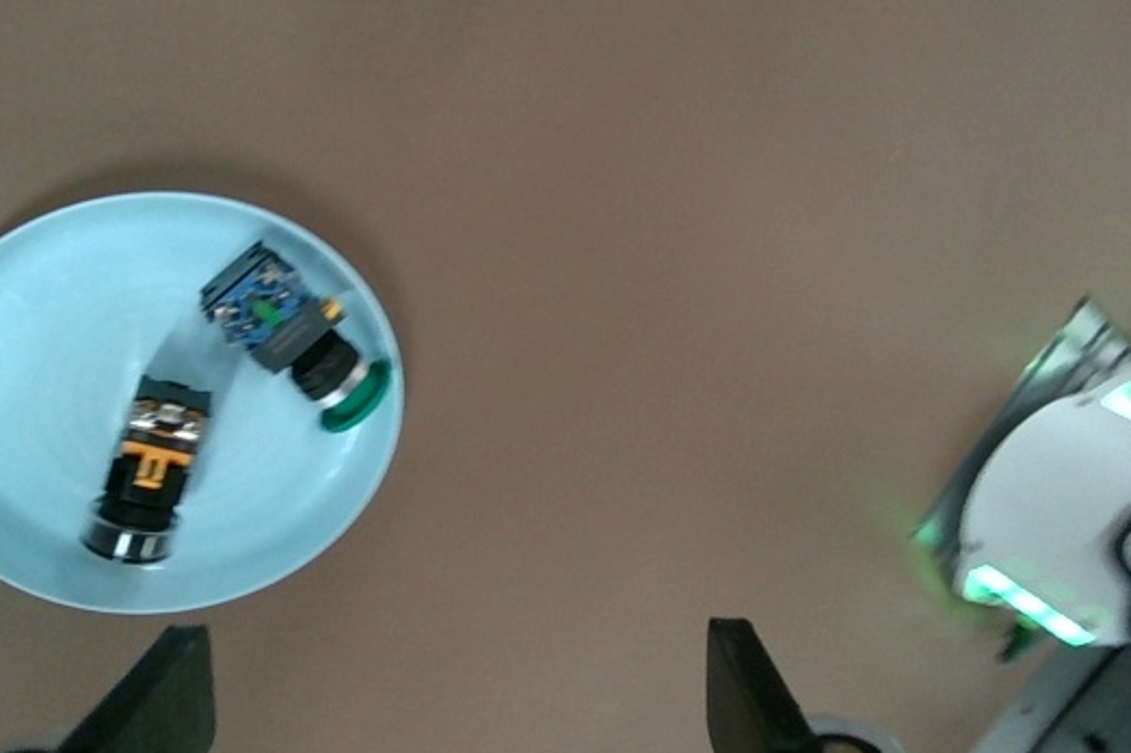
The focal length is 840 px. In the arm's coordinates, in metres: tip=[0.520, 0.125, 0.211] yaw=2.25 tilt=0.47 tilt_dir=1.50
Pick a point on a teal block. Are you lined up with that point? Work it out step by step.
Teal block: at (293, 332)
Going straight down, the gripper lands at: (322, 306)
Offset right in the picture ≈ -0.013 m
Offset up in the picture ≈ -0.009 m
Picture right, in the arm's axes = (cos(yaw), sin(yaw)) = (cos(2.25), sin(2.25)) = (-0.628, 0.778)
Picture up, in the arm's axes = (-sin(yaw), cos(yaw)) = (-0.778, -0.628)
Move = offset right × picture right + offset up × picture up = -0.013 × (-0.628, 0.778) + (-0.009) × (-0.778, -0.628) = (0.015, -0.004) m
Goal = tip + move = (0.520, 0.125) + (0.015, -0.004) = (0.535, 0.121) m
Length of the move = √(0.015² + (-0.004)²) = 0.016 m
Lined up (within 0.02 m)? 0.016 < 0.02, so yes
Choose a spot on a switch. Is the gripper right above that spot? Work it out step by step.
Switch: at (150, 470)
Going straight down, the gripper lands at: (322, 306)
Offset right in the picture ≈ -0.073 m
Offset up in the picture ≈ -0.059 m
Picture right, in the arm's axes = (cos(yaw), sin(yaw)) = (cos(2.25), sin(2.25)) = (-0.628, 0.778)
Picture up, in the arm's axes = (-sin(yaw), cos(yaw)) = (-0.778, -0.628)
Move = offset right × picture right + offset up × picture up = -0.073 × (-0.628, 0.778) + (-0.059) × (-0.778, -0.628) = (0.092, -0.020) m
Goal = tip + move = (0.520, 0.125) + (0.092, -0.020) = (0.612, 0.105) m
Length of the move = √(0.092² + (-0.020)²) = 0.094 m
Lined up (within 0.02 m)? 0.094 ≥ 0.02, so no
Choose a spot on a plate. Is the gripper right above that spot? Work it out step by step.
Plate: at (16, 364)
Going straight down, the gripper lands at: (322, 306)
Offset right in the picture ≈ -0.115 m
Offset up in the picture ≈ -0.017 m
Picture right, in the arm's axes = (cos(yaw), sin(yaw)) = (cos(2.25), sin(2.25)) = (-0.628, 0.778)
Picture up, in the arm's axes = (-sin(yaw), cos(yaw)) = (-0.778, -0.628)
Move = offset right × picture right + offset up × picture up = -0.115 × (-0.628, 0.778) + (-0.017) × (-0.778, -0.628) = (0.085, -0.079) m
Goal = tip + move = (0.520, 0.125) + (0.085, -0.079) = (0.605, 0.046) m
Length of the move = √(0.085² + (-0.079)²) = 0.116 m
Lined up (within 0.02 m)? 0.116 ≥ 0.02, so no
